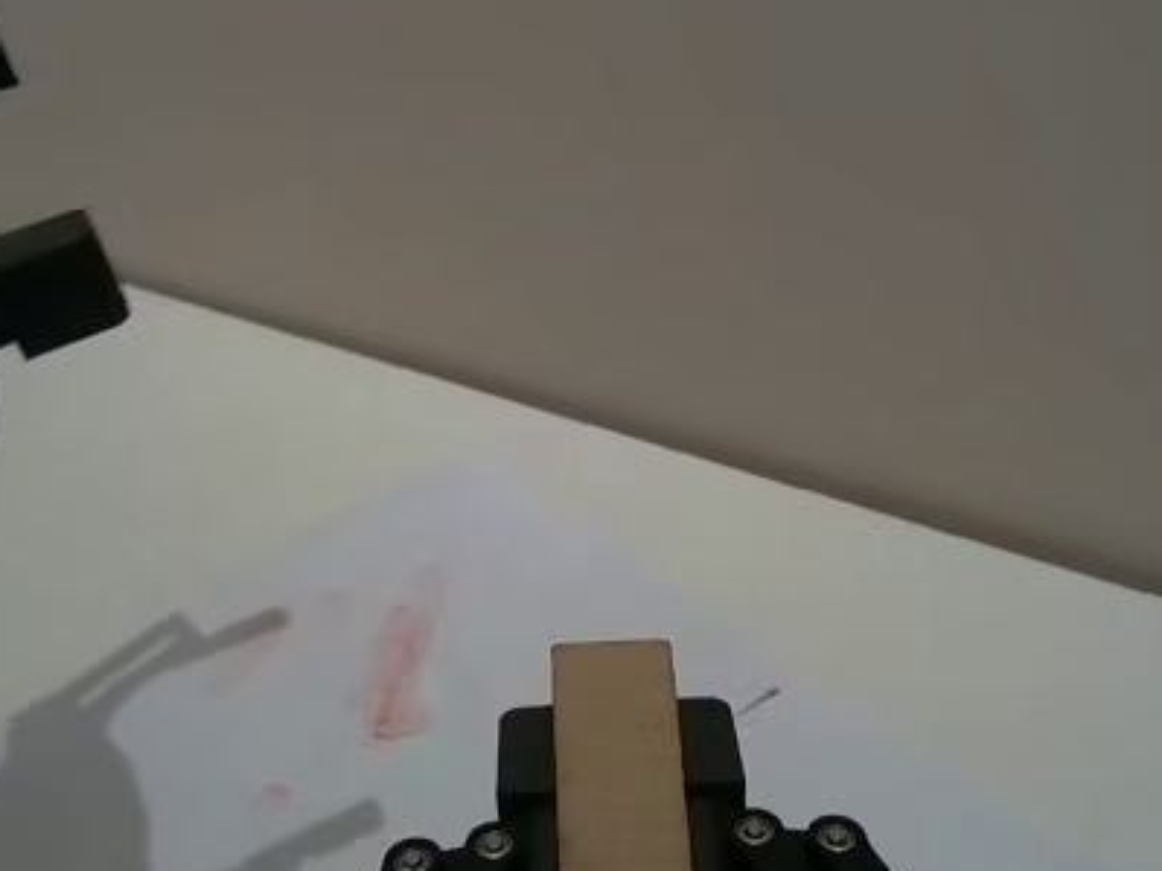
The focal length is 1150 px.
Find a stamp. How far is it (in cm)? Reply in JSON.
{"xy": [618, 796], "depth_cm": 14.6}
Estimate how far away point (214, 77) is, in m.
0.44
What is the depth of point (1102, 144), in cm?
28.7
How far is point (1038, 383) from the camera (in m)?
0.34
